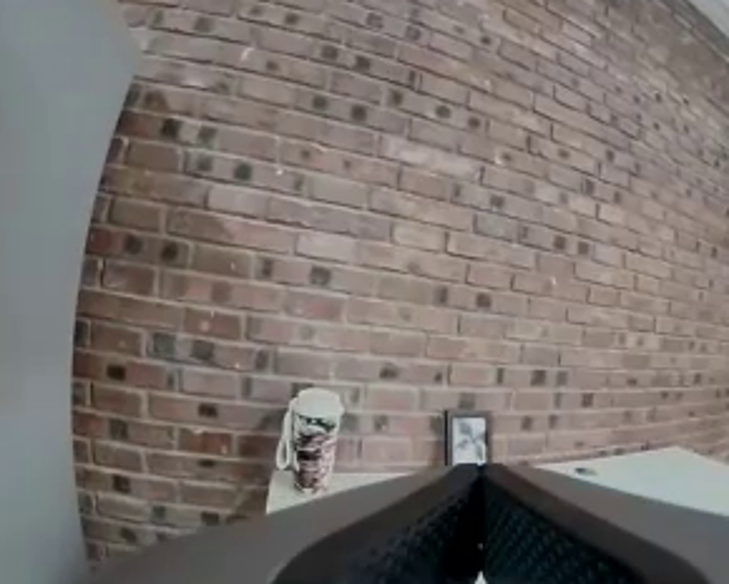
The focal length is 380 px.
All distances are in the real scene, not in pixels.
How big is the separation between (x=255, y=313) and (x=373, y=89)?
0.503 metres

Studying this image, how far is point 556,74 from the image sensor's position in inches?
32.12

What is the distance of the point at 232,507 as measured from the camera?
722 millimetres

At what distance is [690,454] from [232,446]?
122.1 centimetres

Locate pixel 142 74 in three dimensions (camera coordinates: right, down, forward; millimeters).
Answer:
(-455, -411, 675)

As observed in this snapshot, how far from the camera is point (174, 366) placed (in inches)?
27.75

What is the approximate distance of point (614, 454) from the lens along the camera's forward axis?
873 mm

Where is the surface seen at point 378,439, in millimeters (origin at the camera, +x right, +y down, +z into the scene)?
(20, 303, 767)

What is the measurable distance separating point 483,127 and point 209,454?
2.909ft

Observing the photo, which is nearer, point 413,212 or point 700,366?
point 413,212

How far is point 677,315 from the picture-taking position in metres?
0.905

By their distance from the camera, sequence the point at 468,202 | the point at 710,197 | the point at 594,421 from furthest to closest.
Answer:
the point at 710,197 > the point at 594,421 > the point at 468,202

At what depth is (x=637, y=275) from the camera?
873 millimetres

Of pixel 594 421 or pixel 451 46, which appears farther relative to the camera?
pixel 594 421

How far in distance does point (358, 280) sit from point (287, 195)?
21.1 centimetres

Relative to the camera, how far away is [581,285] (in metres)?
0.839

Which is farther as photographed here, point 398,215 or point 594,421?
point 594,421

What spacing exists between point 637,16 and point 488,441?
1.393 m

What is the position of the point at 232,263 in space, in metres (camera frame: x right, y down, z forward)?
(-0.244, -0.052, 0.717)

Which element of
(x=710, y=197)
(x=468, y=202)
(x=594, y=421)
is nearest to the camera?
(x=468, y=202)

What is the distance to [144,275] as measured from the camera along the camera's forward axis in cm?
69.3

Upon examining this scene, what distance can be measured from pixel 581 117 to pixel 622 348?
64.8 cm

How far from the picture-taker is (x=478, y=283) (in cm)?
79.4
